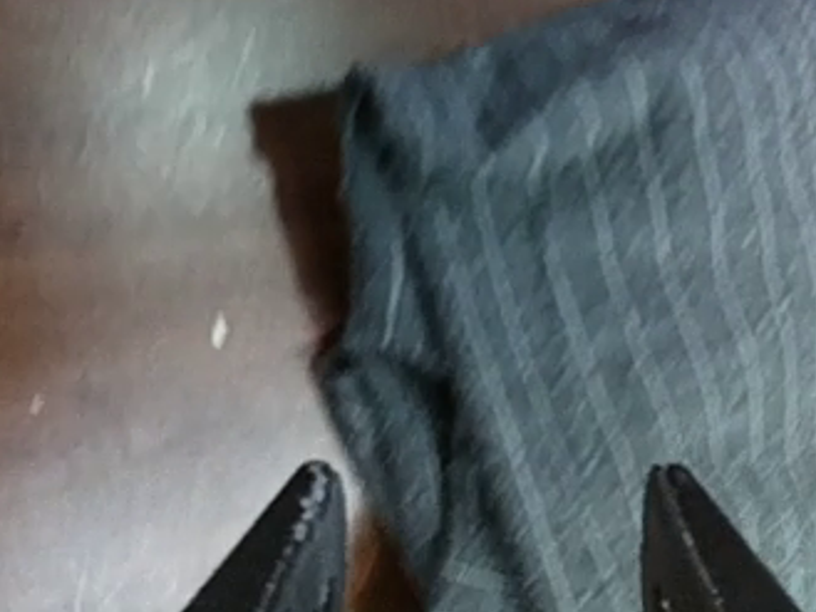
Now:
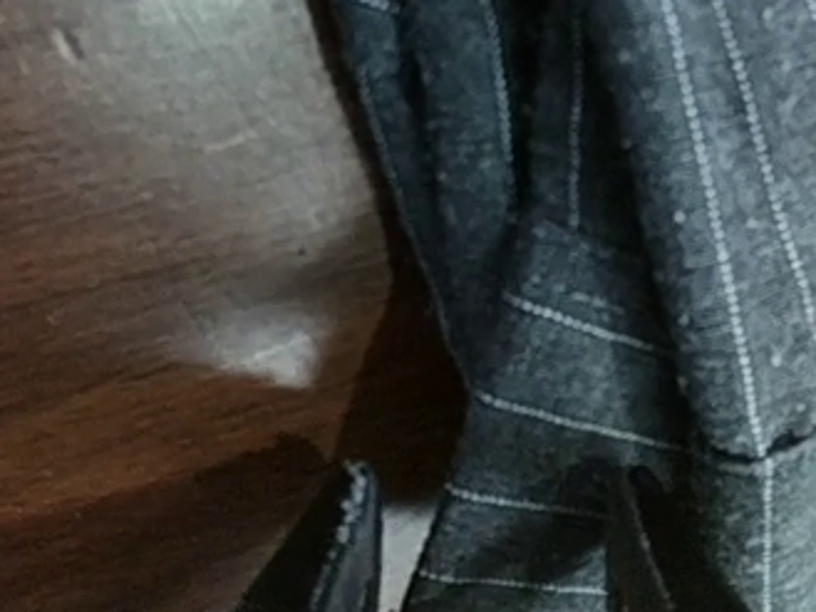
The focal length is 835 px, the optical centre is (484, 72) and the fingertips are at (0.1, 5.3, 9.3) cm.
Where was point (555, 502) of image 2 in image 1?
out of view
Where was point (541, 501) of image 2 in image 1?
out of view
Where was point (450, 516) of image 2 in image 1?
out of view
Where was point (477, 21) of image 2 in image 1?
[415, 432]
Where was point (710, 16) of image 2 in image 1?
[538, 432]
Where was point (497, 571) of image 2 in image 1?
out of view
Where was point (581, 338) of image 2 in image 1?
[480, 590]
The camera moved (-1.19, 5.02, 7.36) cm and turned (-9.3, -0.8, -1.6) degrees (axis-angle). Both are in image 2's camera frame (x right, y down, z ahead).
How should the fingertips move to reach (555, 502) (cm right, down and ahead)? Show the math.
In image 1: out of view, so can't triangulate
Depth by eye ≈ 8.9 cm
Right of the camera ≈ 0.8 cm
Down from the camera ≈ 5.1 cm
Offset = (right, down, depth) - fingertips = (0.8, 5.1, 8.9) - (0.1, 5.3, 9.3) = (0.7, -0.2, -0.4) cm
Would closing now pinch that exact spot? yes
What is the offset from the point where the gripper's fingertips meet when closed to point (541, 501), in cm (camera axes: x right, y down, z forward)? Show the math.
In image 1: out of view, so can't triangulate
Depth by eye ≈ 8.9 cm
Right of the camera ≈ 0.7 cm
Down from the camera ≈ 5.0 cm
Offset = (right, down, depth) - fingertips = (0.7, 5.0, 8.9) - (0.1, 5.3, 9.3) = (0.6, -0.3, -0.4) cm
Would closing now pinch that exact spot? yes
